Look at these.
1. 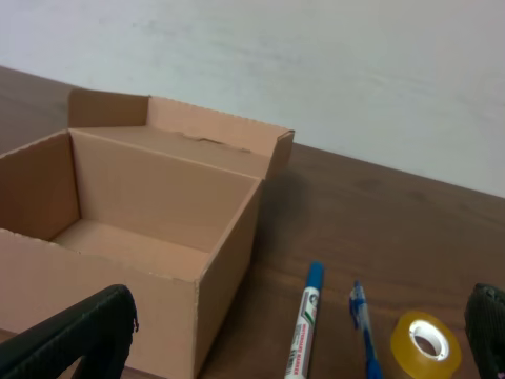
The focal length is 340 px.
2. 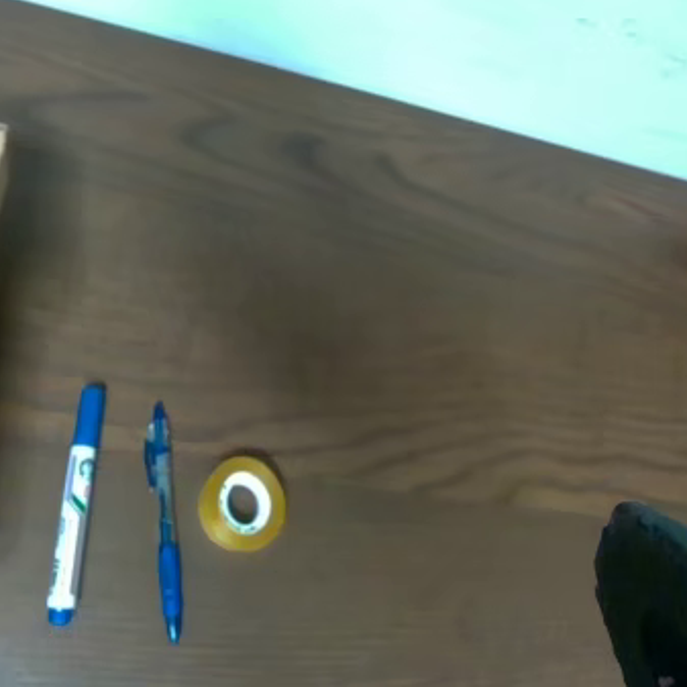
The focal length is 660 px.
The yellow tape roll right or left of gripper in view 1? right
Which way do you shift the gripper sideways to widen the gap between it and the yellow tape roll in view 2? right
